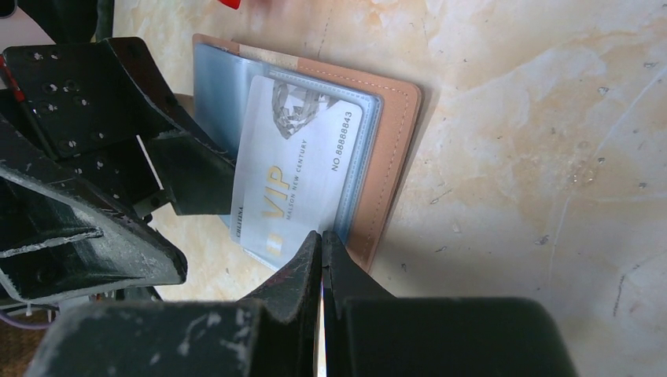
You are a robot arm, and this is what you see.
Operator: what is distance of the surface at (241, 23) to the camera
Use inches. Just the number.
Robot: 8.2
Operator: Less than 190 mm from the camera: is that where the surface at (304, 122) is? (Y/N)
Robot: Y
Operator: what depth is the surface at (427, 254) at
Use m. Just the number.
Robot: 0.127
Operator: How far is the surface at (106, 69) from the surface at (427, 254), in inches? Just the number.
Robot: 7.2
